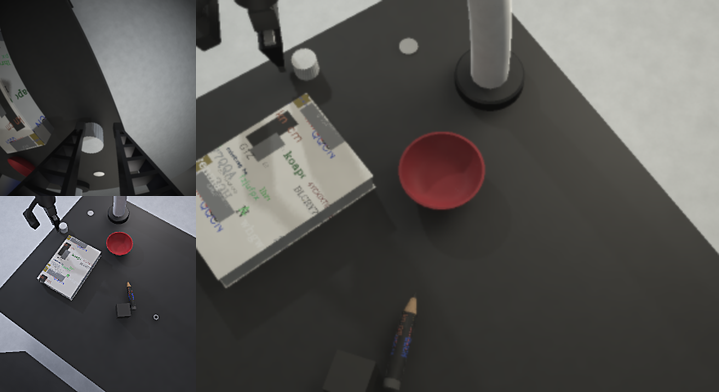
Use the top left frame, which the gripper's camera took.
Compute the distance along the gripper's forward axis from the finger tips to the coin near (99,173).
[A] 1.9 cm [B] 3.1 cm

A

